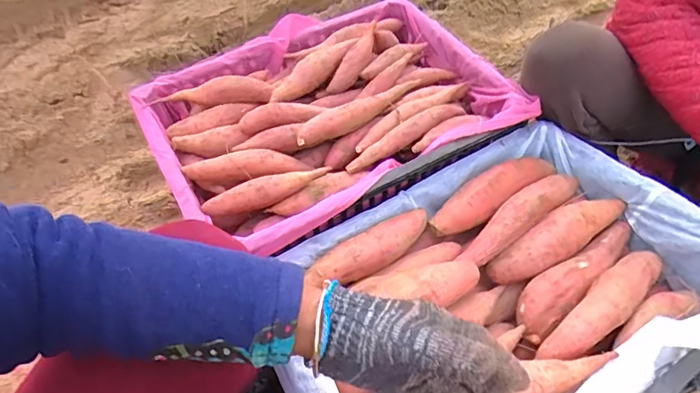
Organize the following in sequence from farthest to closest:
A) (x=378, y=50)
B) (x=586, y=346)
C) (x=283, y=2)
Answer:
1. (x=283, y=2)
2. (x=378, y=50)
3. (x=586, y=346)

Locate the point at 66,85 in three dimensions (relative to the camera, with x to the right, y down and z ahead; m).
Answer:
(-0.732, -0.286, 1.198)

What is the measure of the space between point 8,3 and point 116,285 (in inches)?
55.76

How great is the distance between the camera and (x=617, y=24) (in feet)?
2.15

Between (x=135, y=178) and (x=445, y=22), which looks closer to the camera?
(x=135, y=178)

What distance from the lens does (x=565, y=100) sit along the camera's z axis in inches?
25.44

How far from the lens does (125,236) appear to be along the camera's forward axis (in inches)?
12.41

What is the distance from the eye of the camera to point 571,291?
1.848ft

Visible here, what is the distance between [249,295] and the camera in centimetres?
30.6

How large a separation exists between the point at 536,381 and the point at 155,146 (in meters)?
0.54

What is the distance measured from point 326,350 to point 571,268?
15.60 inches

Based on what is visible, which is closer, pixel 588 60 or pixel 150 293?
pixel 150 293

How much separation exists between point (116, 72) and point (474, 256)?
1.08 metres

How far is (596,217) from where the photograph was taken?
606 millimetres

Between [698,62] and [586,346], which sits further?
[698,62]

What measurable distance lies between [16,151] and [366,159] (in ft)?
2.85

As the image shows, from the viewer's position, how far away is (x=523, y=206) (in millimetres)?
602

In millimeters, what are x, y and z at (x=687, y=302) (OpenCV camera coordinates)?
(390, 122, 537)

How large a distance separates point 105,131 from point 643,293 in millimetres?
1130

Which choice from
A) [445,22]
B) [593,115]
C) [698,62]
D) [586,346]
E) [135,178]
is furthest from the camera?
[445,22]

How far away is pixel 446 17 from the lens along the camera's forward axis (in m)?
1.32

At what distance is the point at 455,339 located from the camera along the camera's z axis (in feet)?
0.92

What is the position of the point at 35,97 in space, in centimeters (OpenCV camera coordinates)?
(-76.4, -23.9, 112.6)
